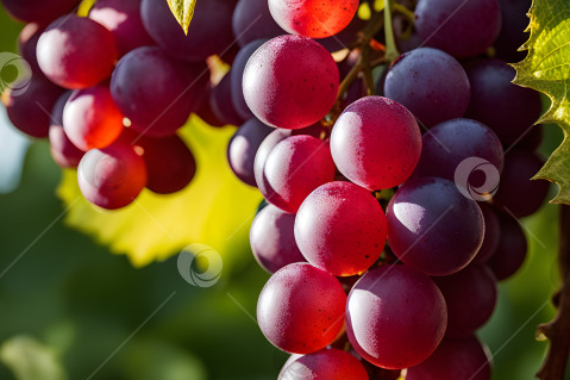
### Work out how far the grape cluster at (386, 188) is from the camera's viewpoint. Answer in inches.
Around 8.8 inches

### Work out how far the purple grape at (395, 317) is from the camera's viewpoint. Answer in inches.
Around 8.2 inches

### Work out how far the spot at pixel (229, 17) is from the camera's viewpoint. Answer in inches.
Around 10.5 inches

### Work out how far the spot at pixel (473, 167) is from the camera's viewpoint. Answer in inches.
Around 8.6 inches

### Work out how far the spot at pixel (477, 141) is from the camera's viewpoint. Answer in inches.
Around 8.7 inches

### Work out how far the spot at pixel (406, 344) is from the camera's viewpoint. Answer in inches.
Around 8.2 inches

